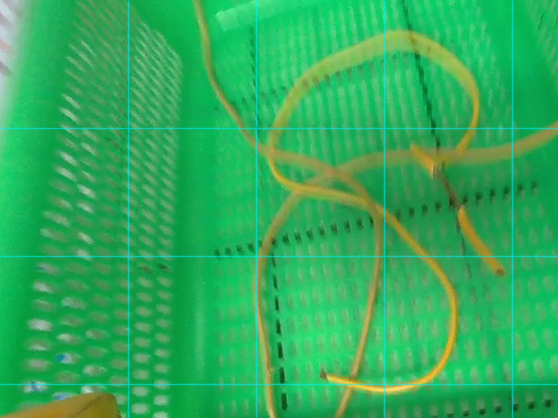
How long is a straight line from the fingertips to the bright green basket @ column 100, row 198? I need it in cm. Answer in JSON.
{"answer_cm": 16.4}

